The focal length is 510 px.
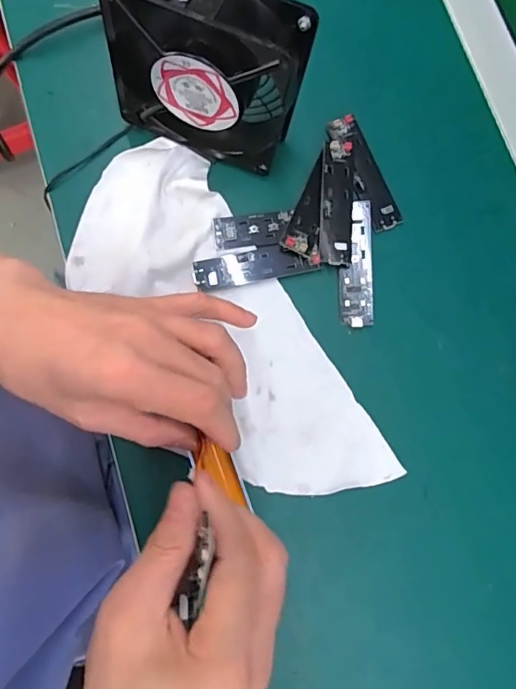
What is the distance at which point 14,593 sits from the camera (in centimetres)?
35.0

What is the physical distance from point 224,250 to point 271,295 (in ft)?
0.153

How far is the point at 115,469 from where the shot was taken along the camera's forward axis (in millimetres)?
512

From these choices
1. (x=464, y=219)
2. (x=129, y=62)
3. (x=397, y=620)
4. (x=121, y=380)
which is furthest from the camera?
(x=464, y=219)

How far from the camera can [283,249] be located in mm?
363

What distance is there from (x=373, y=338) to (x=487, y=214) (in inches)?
5.18

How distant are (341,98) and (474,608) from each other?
14.24 inches

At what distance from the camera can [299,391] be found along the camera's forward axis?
360mm

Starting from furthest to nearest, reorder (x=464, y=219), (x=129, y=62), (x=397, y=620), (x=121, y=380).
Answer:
(x=464, y=219) > (x=397, y=620) > (x=129, y=62) > (x=121, y=380)

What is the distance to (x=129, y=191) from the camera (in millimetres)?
359

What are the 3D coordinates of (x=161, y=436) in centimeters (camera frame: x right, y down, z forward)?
(-5.4, 5.0, 28.9)

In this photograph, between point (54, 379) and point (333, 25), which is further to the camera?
point (333, 25)

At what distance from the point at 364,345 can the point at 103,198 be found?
0.717 ft

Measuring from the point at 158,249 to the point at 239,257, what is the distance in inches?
2.29

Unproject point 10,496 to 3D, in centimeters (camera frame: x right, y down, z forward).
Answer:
(-16.7, 10.0, 35.1)

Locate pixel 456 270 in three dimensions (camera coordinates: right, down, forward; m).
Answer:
(0.150, -0.058, 0.386)

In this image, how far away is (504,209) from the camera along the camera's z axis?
380 millimetres

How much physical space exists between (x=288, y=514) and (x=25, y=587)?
18.5 centimetres

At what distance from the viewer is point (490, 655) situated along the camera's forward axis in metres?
0.350

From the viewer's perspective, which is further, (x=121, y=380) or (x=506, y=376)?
(x=506, y=376)

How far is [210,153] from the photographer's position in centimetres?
36.7

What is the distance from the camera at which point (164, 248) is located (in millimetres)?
352

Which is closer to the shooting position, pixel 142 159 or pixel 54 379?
pixel 54 379
